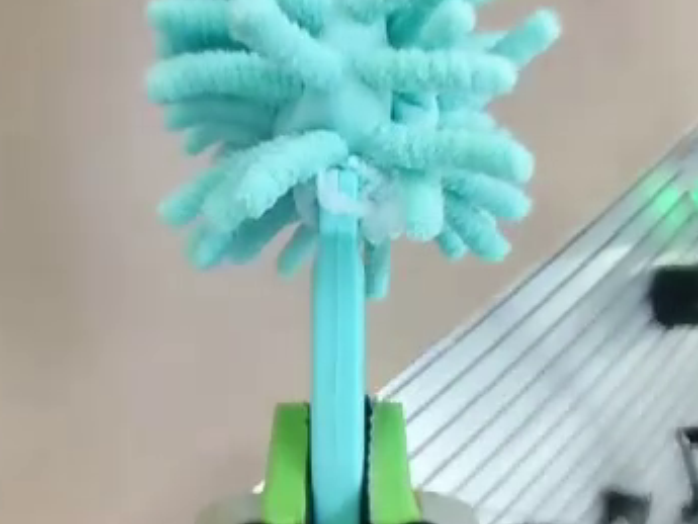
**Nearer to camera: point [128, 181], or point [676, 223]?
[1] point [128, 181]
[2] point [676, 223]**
1

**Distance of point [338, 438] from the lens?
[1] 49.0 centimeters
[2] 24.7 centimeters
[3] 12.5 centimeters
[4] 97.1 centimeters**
3

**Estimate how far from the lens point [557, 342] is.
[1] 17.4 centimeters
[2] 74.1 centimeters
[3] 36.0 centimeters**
2

